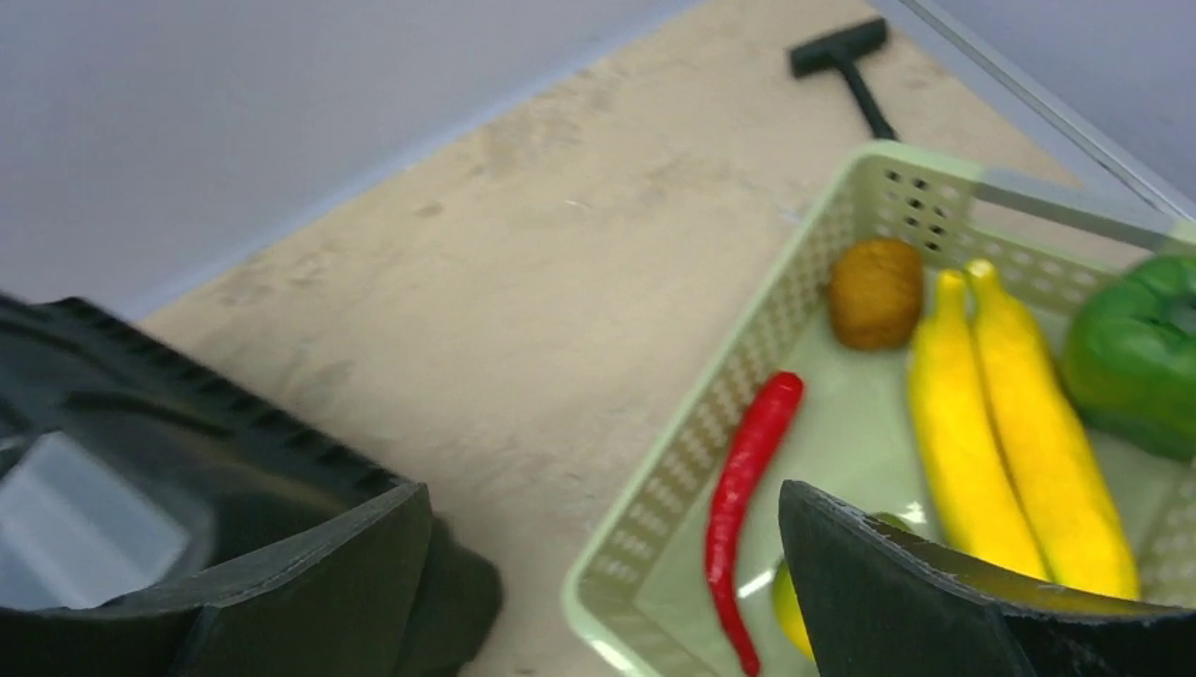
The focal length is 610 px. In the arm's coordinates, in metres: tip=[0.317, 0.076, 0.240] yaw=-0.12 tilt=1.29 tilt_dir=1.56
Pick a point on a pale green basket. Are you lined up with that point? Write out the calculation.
Pale green basket: pixel (965, 210)
Where the gripper would land if it went straight down: (739, 606)
Error right in the picture ≈ 0.151 m
Error up in the picture ≈ 0.179 m
Picture right, in the arm's axes = (cos(yaw), sin(yaw)) = (cos(-0.12), sin(-0.12)) = (0.993, -0.120)
Picture up, in the arm's axes = (-sin(yaw), cos(yaw)) = (0.120, 0.993)
Move = error right × picture right + error up × picture up = 0.151 × (0.993, -0.120) + 0.179 × (0.120, 0.993) = (0.171, 0.160) m
Goal = tip + move = (0.317, 0.076) + (0.171, 0.160) = (0.488, 0.236) m
Length of the move = √(0.171² + 0.160²) = 0.234 m
Lined up (within 0.02 m)? 0.234 ≥ 0.02, so no
